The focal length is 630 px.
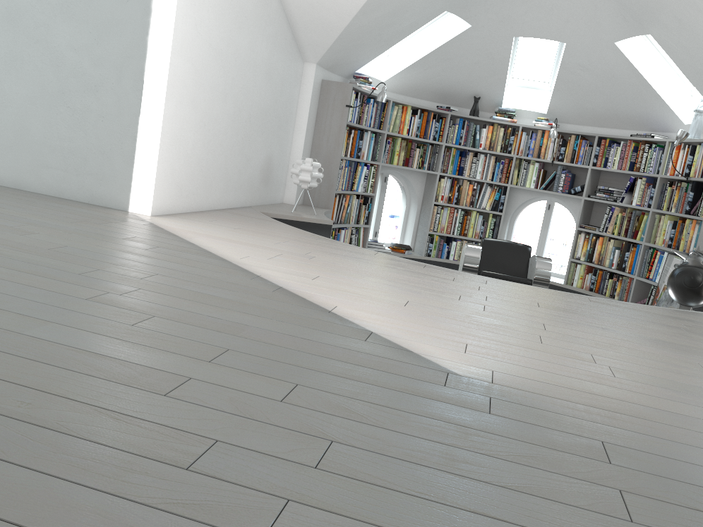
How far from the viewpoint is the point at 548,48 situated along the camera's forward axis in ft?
65.2

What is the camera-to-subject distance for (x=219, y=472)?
116cm

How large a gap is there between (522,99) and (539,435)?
719cm

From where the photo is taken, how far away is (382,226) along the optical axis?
2835 centimetres

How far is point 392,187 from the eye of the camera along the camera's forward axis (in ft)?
92.4

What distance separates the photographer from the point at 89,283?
2.27 meters

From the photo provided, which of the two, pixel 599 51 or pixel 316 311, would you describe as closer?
pixel 316 311

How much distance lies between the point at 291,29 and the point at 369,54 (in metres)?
1.17

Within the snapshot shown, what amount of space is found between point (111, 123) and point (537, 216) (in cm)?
2902

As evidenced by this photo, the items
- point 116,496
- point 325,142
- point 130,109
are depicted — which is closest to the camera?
point 116,496

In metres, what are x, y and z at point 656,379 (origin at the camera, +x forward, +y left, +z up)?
(2.28, -1.11, -0.42)

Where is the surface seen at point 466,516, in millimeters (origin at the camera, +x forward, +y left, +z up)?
(1158, -210, -462)

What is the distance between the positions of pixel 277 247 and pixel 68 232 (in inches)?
45.6

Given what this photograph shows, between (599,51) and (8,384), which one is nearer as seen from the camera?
(8,384)

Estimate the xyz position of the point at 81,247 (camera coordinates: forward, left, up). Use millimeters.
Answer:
(2845, 1229, 74)

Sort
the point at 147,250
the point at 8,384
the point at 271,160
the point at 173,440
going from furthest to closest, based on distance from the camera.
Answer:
1. the point at 271,160
2. the point at 147,250
3. the point at 8,384
4. the point at 173,440

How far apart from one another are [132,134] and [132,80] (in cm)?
35

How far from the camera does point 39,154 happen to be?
427 centimetres

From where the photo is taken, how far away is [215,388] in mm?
1535

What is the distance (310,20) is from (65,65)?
2.35 m

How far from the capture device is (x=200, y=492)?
109cm

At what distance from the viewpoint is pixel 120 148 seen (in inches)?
162
